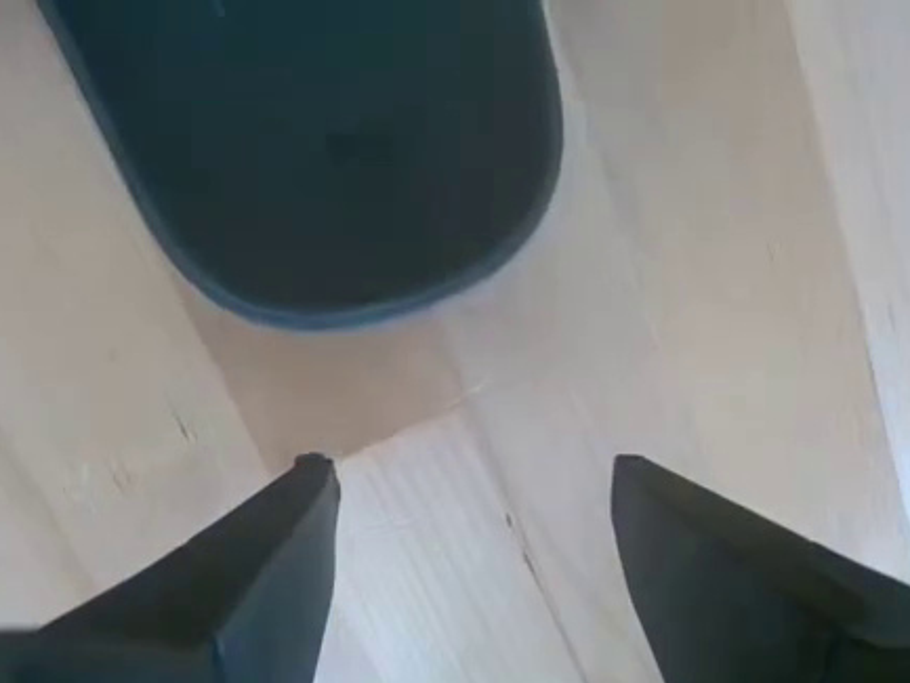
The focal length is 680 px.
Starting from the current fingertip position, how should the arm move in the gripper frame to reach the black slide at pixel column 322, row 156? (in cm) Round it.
3 centimeters to the left, 5 centimeters up and 5 centimeters forward in the gripper frame.

